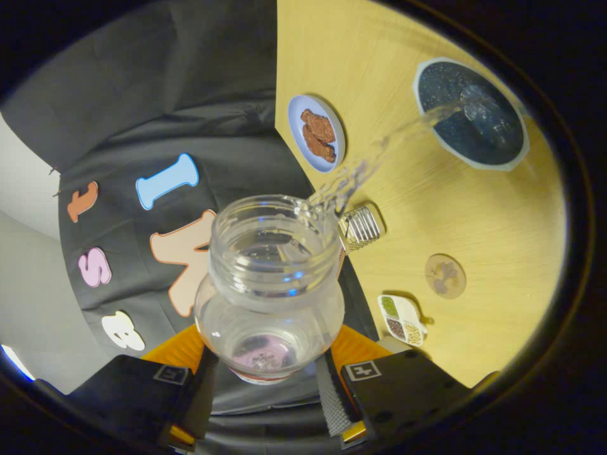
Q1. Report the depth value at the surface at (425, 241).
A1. Approximately 29.9 cm.

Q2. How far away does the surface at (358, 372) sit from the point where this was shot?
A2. Approximately 6.4 cm.

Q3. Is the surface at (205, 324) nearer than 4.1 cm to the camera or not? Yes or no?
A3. No.

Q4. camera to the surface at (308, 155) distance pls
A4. Approximately 51.5 cm.

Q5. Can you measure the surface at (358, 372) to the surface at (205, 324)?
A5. Approximately 7.3 cm.

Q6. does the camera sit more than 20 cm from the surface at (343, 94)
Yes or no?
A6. Yes.

